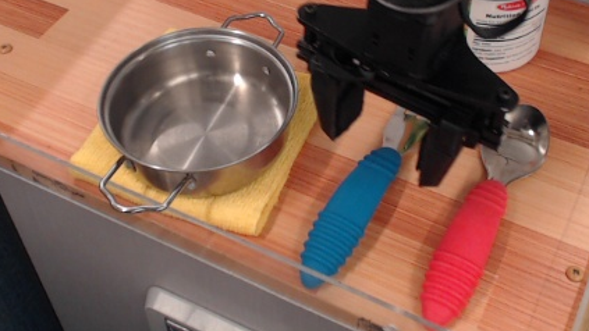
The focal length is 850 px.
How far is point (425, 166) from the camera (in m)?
0.380
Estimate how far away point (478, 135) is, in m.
0.360
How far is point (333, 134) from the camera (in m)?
0.406
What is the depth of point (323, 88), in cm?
38.3
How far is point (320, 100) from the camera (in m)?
0.391
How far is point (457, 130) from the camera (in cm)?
35.2
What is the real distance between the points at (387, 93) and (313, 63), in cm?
3.5
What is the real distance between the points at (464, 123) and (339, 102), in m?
0.064
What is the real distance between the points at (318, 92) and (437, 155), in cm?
6.2
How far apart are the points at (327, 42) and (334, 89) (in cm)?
2.1
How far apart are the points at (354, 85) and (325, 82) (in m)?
0.025
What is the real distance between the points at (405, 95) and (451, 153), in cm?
3.2
